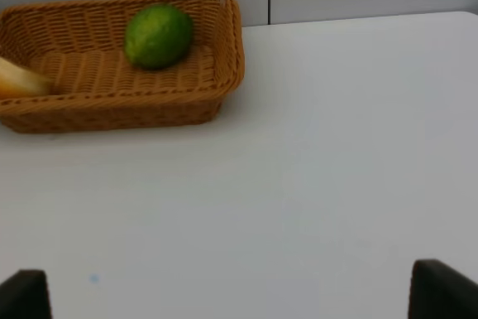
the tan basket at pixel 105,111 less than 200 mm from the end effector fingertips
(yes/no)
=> no
